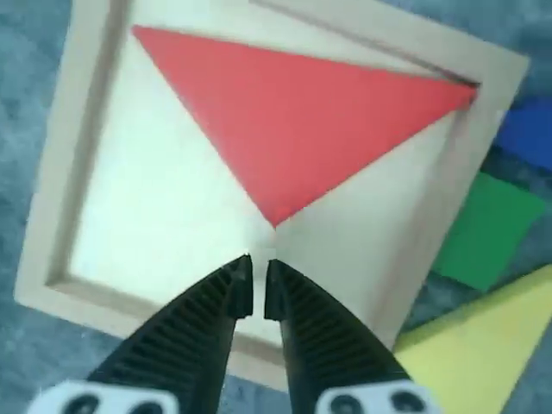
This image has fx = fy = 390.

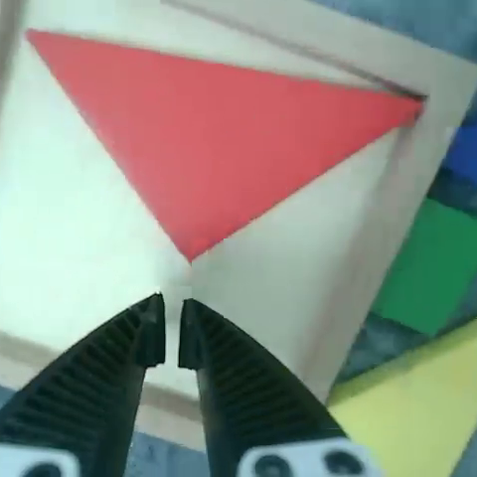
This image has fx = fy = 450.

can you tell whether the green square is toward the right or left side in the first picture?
Right.
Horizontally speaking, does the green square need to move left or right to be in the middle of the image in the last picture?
Left.
